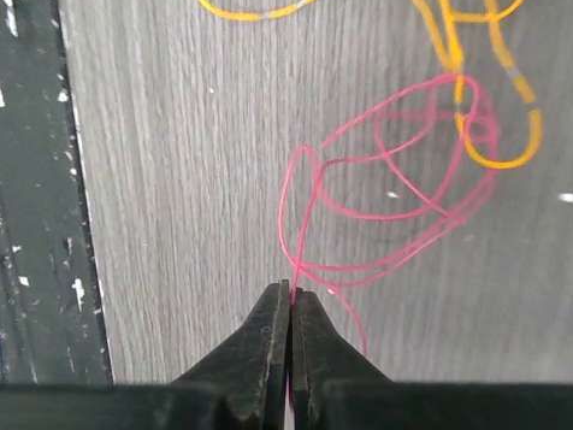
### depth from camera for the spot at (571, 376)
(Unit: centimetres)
Roughly 21.0 centimetres.

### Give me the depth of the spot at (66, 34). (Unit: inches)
The depth is 7.9 inches.

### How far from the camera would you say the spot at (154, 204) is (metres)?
About 0.220 metres.

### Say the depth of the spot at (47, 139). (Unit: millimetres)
218 millimetres.

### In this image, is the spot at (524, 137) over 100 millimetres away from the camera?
yes

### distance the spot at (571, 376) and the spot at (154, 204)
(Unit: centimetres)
Estimated: 18.9 centimetres.

